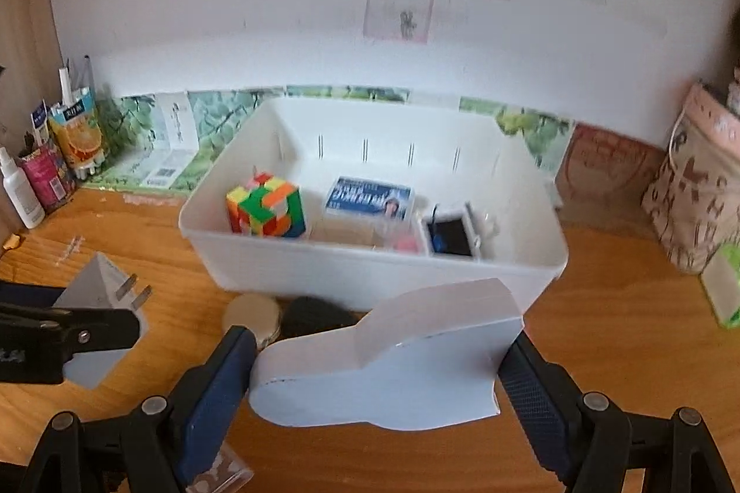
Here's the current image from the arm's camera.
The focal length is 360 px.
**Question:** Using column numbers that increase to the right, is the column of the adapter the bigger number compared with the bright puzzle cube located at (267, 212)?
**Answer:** no

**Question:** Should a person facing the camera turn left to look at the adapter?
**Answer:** no

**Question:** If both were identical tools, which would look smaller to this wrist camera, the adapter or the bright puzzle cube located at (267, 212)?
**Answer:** the bright puzzle cube

